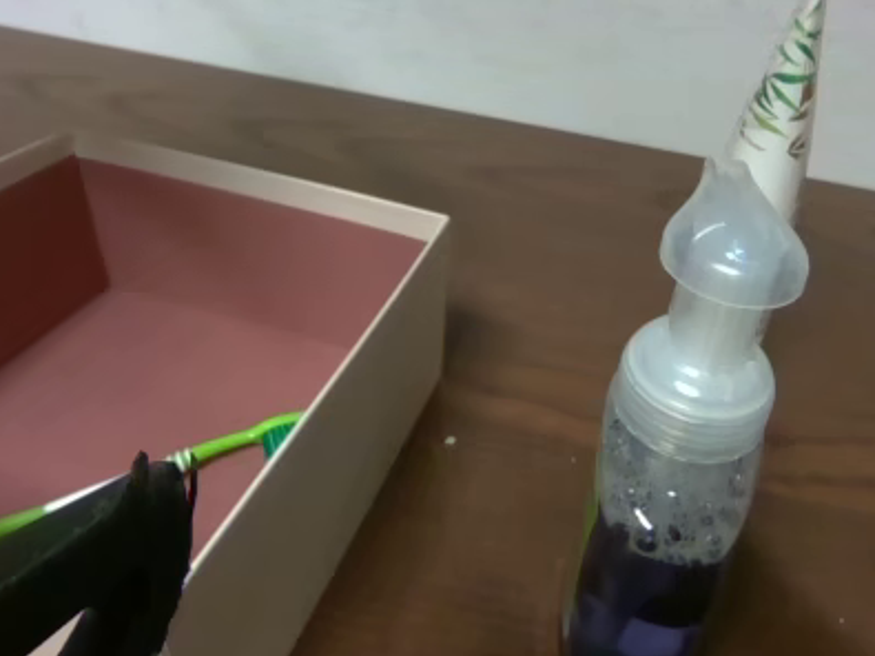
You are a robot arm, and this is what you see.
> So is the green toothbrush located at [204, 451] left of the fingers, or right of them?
Left
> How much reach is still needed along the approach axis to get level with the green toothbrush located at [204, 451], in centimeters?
Approx. 16.4 cm
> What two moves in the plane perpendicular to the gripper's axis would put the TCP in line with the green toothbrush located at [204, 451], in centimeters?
14.0 cm left, then 12.3 cm down
